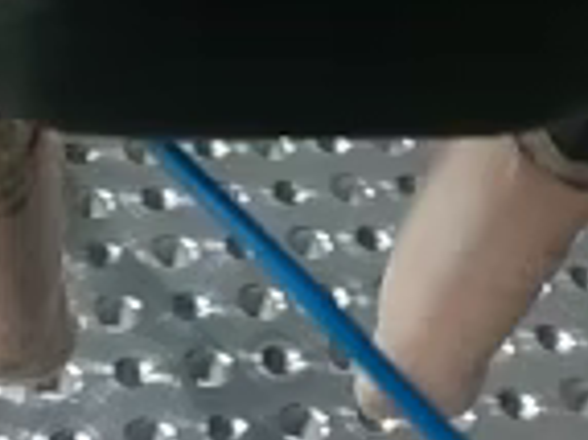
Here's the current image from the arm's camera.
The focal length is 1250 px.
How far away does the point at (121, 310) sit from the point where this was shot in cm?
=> ~23.5 centimetres.
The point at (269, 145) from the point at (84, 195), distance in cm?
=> ~4.5 centimetres.
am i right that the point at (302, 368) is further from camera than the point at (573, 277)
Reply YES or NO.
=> NO.
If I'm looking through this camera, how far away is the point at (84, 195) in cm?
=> ~25.1 centimetres.
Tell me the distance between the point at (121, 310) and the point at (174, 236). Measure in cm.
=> ~2.1 centimetres.
